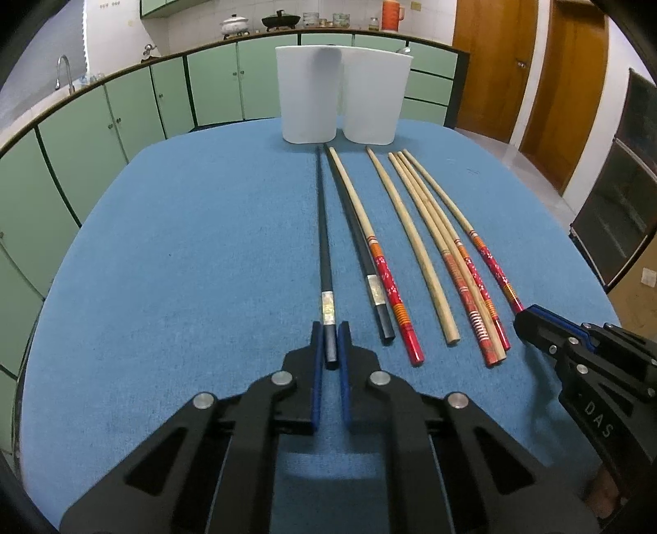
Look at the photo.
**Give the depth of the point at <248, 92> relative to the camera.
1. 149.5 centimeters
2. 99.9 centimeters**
1

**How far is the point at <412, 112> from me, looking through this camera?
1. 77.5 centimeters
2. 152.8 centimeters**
2

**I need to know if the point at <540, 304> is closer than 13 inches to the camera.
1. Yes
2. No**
1

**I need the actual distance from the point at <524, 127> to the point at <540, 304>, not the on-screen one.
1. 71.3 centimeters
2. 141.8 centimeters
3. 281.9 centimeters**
3

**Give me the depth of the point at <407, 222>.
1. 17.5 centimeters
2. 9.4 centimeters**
1

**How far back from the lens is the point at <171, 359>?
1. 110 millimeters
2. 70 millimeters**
1

